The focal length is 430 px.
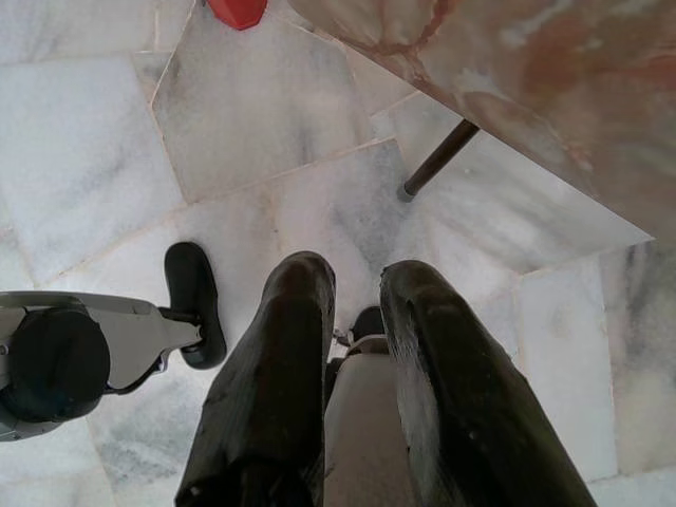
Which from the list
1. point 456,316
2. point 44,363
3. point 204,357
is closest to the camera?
point 456,316

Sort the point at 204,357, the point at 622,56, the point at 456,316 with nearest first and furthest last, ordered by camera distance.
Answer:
the point at 456,316
the point at 622,56
the point at 204,357

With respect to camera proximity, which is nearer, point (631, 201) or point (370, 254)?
point (631, 201)

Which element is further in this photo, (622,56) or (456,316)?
(622,56)

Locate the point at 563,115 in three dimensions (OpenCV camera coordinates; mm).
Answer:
(161, -92, 294)

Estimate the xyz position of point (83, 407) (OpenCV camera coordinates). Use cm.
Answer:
(-17.9, 11.4, 30.7)

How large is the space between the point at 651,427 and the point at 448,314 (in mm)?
778

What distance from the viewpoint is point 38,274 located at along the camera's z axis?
702mm

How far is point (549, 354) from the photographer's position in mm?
647

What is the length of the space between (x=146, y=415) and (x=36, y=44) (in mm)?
625

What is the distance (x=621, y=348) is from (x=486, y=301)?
215 mm

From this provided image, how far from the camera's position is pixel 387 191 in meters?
0.650

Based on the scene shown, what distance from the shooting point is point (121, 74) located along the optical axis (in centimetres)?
67.8

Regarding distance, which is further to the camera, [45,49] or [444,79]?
[45,49]

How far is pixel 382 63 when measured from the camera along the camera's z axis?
0.396m

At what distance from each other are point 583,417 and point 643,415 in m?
0.087

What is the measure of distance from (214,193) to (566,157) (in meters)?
0.496

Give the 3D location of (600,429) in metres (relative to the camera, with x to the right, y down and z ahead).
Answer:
(0.412, 0.277, 0.646)

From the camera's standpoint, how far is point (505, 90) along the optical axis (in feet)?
1.013

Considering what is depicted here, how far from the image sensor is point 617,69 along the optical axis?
0.226m

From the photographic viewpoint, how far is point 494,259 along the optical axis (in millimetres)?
646

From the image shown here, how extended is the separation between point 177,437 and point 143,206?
1.231ft

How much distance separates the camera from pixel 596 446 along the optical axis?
64.8 centimetres
